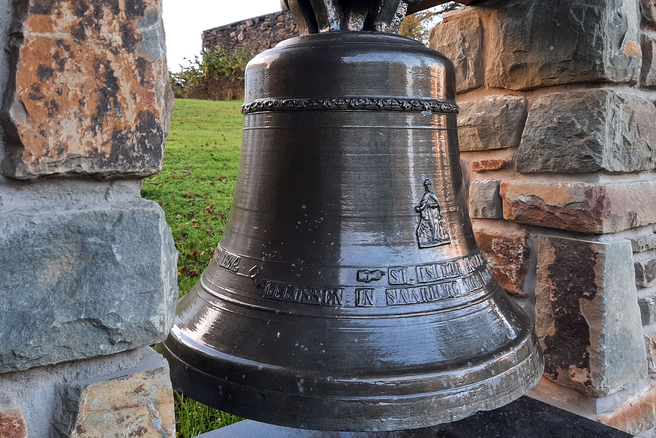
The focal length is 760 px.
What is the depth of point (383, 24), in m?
1.564
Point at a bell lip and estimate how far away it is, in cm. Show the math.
Pixel: (362, 406)
Endpoints: (179, 390), (538, 380)
Span in the image = √((538 − 179)² + (390 − 380)²) = 359 px
Physical span ≈ 62.8 cm
Distance = focal length × physical span / span in the image = 760 × 62.8 / 359 = 132.9 cm
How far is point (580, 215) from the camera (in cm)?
193.0
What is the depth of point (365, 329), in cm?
135.9
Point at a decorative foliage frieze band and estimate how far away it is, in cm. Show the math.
Pixel: (353, 105)
Endpoints: (241, 107), (456, 105)
Span in the image = √((456 − 241)² + (107 − 105)²) = 215 px
Physical span ≈ 41.1 cm
Distance = focal length × physical span / span in the image = 760 × 41.1 / 215 = 145.3 cm
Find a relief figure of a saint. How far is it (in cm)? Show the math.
Pixel: (431, 219)
Endpoints: (426, 179), (433, 246)
Span in the image = √((433 − 426)² + (246 − 179)²) = 67 px
Physical span ≈ 13.1 cm
Distance = focal length × physical span / span in the image = 760 × 13.1 / 67 = 148.6 cm
